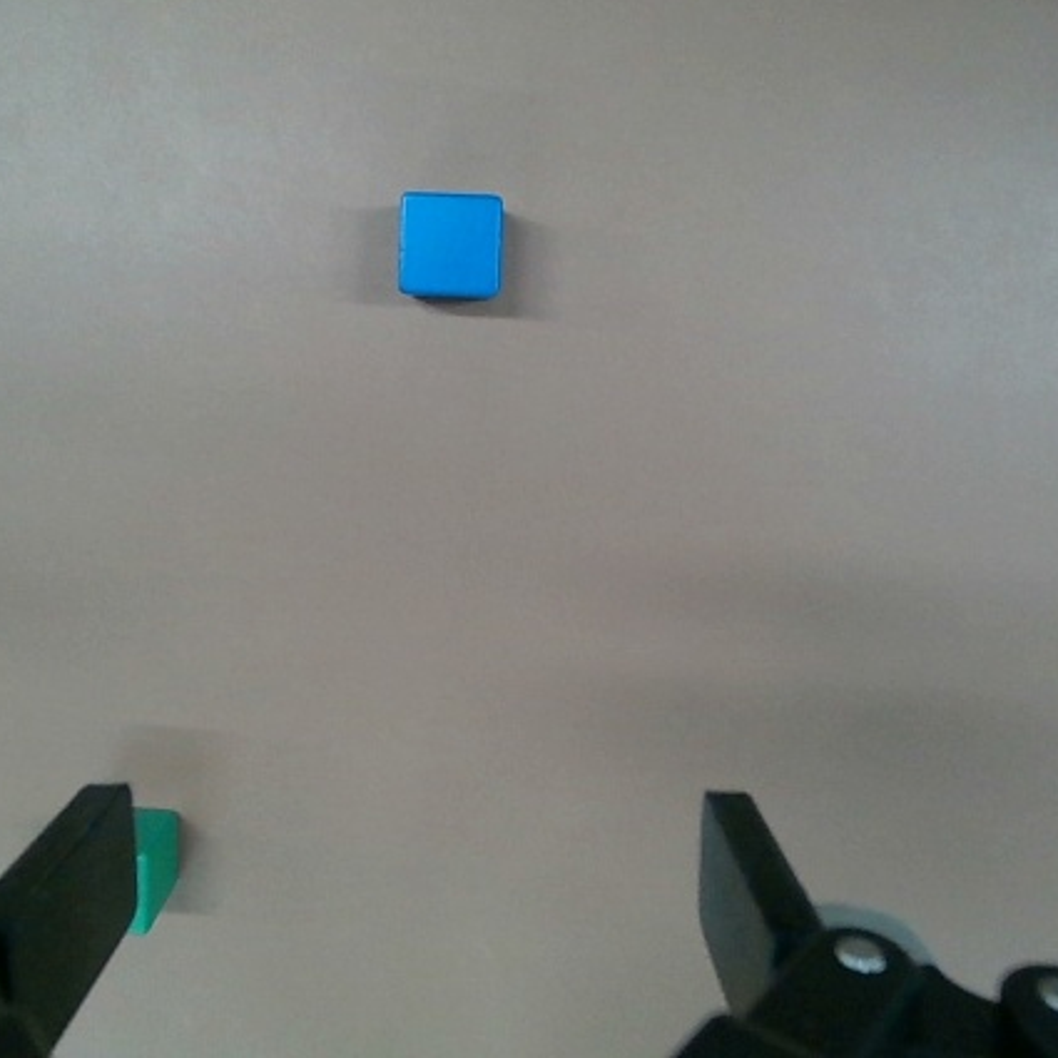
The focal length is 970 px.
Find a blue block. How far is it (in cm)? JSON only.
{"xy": [449, 235], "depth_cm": 47.7}
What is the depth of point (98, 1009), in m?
0.60
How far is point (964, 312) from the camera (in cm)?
53.3
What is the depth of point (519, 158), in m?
0.52
